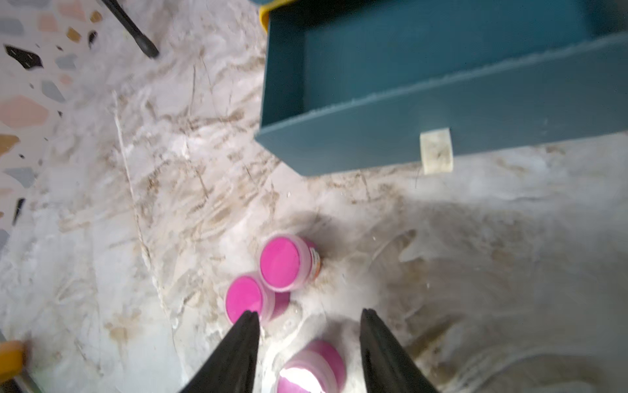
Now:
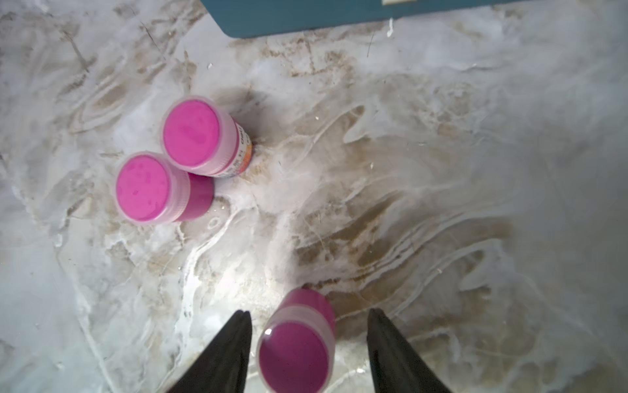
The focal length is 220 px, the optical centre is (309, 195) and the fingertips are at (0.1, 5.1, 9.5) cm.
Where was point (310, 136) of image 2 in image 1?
[369, 254]
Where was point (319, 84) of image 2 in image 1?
[374, 210]
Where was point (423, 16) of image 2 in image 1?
[464, 155]
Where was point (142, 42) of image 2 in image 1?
[243, 177]
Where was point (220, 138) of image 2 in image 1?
[300, 266]
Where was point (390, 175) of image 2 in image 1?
[447, 296]
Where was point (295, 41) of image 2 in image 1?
[353, 175]
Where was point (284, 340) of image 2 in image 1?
out of view
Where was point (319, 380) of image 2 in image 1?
out of view
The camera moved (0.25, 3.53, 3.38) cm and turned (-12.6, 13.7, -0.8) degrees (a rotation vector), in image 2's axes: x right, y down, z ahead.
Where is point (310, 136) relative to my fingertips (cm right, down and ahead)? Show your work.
Match in image 1: (369, 254)
Lens distortion: small, but non-square pixels can throw off triangulation
Depth by eye ≈ 12.8 cm
Right of the camera ≈ 0.1 cm
Down from the camera ≈ -3.2 cm
Offset = (right, down, depth) − fingertips = (0.1, -3.2, 12.8) − (0.1, 5.1, 9.5) = (0.0, -8.3, 3.3) cm
Would closing now pinch that exact spot? no
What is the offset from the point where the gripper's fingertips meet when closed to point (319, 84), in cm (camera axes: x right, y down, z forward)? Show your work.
Match in image 1: (374, 210)
Lens distortion: small, but non-square pixels can throw off triangulation
Depth by eye ≈ 12.9 cm
Right of the camera ≈ 0.6 cm
Down from the camera ≈ -6.1 cm
Offset = (right, down, depth) − fingertips = (0.6, -6.1, 12.9) − (0.1, 5.1, 9.5) = (0.5, -11.2, 3.4) cm
Would closing now pinch that exact spot? no
